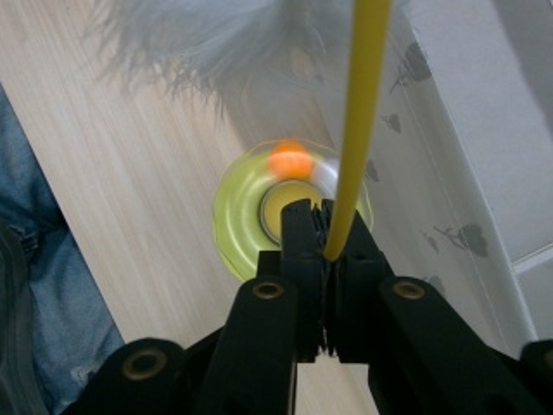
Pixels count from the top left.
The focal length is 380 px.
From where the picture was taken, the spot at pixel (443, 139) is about 19 cm away.
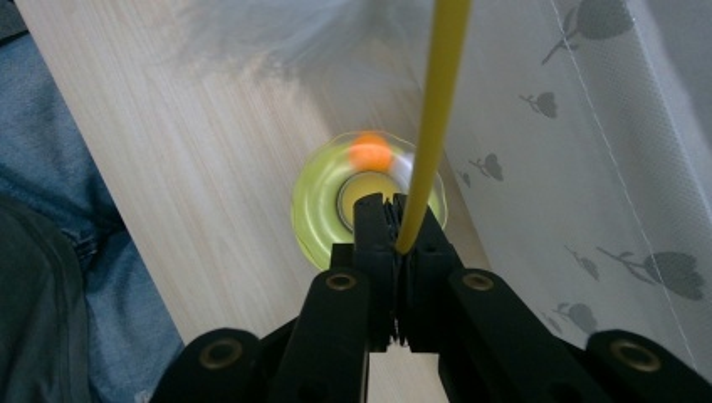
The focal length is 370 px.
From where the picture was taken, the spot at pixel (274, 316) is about 30 cm away.
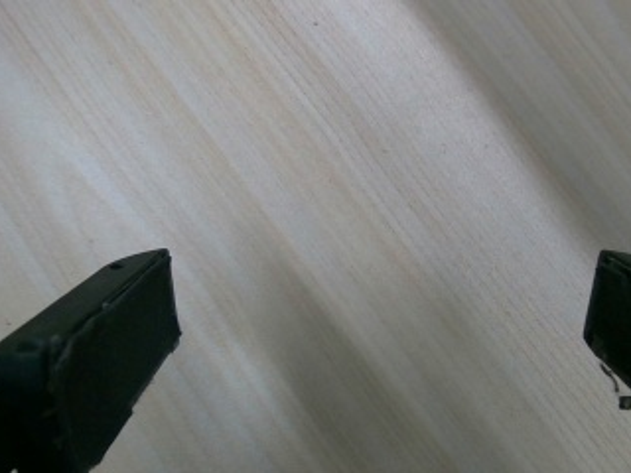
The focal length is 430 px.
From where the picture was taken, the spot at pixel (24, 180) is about 14 cm away.
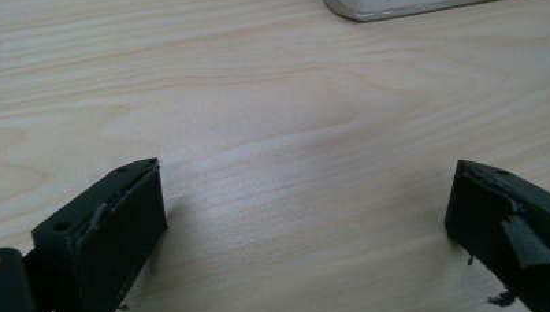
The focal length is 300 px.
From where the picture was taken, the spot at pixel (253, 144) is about 14 cm away.
